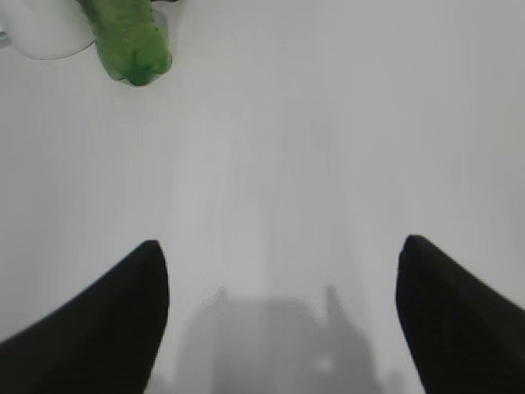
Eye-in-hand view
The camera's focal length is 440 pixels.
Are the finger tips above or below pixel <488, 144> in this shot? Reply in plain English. In the shot, the finger tips are below pixel <488, 144>.
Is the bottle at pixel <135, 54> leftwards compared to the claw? yes
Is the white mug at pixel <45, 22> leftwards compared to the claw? yes
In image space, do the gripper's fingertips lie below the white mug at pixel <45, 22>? Yes.
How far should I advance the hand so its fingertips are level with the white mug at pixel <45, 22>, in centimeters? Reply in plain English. Along the tool axis, the white mug at pixel <45, 22> sits beyond the tool tip by 32.8 cm.
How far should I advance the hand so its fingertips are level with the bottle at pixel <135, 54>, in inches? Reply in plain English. The gripper's remaining advance to be level with the bottle at pixel <135, 54> is 11.5 in.
